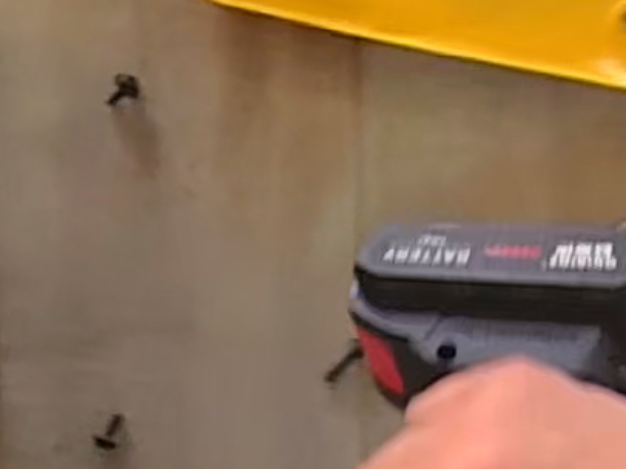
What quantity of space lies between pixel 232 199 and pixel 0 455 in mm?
194

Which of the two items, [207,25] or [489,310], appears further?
[207,25]

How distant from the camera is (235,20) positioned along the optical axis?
1.689 ft

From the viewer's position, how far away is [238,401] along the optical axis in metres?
0.537

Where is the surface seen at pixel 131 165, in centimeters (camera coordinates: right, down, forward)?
(-9.7, -3.7, 53.4)

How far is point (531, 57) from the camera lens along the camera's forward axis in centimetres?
50.0

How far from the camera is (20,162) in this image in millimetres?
543

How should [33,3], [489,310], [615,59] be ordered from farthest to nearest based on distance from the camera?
1. [33,3]
2. [615,59]
3. [489,310]

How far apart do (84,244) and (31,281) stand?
37 mm

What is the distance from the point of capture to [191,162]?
529mm

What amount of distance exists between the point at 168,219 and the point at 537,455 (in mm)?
321

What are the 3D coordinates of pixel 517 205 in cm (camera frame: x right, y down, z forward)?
(10.6, -1.5, 51.4)

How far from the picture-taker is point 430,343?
320 millimetres

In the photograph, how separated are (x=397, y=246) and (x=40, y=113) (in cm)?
27.4

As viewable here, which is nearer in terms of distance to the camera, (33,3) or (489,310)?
(489,310)

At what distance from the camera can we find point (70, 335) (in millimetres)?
552

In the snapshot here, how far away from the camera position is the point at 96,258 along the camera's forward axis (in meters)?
0.544

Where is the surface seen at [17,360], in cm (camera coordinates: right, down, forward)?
(-16.2, 6.9, 55.7)

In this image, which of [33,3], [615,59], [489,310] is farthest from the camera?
[33,3]

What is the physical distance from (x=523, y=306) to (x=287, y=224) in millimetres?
231

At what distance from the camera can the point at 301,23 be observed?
1.680 feet

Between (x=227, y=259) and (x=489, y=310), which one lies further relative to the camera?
(x=227, y=259)

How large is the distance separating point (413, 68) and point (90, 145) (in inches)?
6.99
